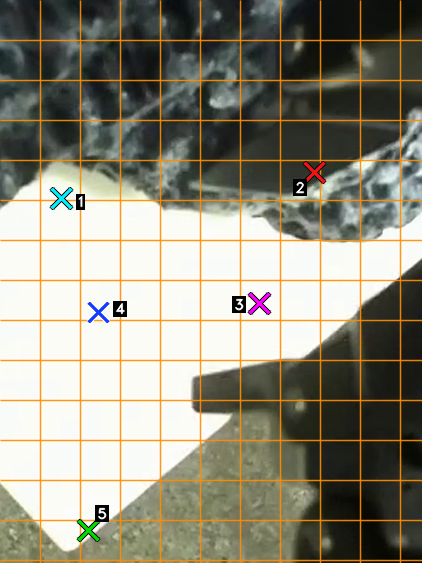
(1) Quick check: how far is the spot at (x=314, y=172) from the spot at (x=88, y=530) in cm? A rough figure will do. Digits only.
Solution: 20
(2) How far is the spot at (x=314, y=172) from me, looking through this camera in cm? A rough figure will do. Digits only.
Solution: 17
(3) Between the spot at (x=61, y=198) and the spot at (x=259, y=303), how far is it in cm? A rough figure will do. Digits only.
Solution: 8
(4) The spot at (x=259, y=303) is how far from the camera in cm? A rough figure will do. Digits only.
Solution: 34
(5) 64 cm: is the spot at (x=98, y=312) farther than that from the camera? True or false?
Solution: false
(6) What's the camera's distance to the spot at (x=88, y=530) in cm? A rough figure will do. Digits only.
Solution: 33
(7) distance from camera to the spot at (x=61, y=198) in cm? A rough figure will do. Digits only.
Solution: 30
